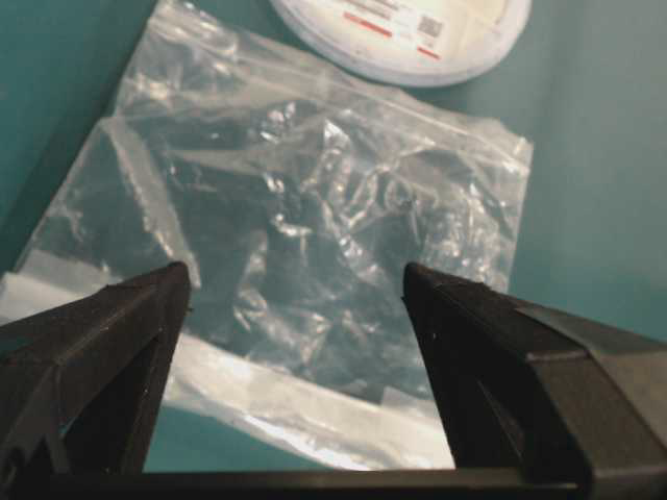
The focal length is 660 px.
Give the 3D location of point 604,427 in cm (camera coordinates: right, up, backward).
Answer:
(3.0, -1.9, -6.9)

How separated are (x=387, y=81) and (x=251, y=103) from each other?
3.23 inches

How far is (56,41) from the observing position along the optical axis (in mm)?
335

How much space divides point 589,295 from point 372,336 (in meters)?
0.124

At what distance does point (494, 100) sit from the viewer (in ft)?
1.262

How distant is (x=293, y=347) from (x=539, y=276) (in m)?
0.137

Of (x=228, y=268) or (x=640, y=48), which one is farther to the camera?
(x=640, y=48)

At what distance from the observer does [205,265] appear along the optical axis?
29.9 cm

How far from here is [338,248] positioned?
315 millimetres

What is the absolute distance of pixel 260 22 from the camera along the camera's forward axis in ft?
1.212

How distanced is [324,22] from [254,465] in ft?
0.790

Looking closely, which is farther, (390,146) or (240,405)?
(390,146)

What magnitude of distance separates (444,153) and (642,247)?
123 millimetres

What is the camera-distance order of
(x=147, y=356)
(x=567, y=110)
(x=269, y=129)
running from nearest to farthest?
(x=147, y=356) → (x=269, y=129) → (x=567, y=110)

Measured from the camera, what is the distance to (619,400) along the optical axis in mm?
72

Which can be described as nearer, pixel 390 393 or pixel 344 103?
pixel 390 393

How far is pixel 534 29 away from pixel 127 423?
15.07 inches

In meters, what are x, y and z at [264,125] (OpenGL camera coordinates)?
(-0.029, 0.061, -0.337)

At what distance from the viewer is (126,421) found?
117mm

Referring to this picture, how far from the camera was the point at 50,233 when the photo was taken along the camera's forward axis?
0.291 metres

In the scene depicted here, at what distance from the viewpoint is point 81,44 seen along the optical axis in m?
0.338

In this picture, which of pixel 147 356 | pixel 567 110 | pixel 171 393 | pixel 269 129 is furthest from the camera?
pixel 567 110

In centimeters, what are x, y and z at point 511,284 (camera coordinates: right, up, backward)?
(9.6, -2.0, -33.6)
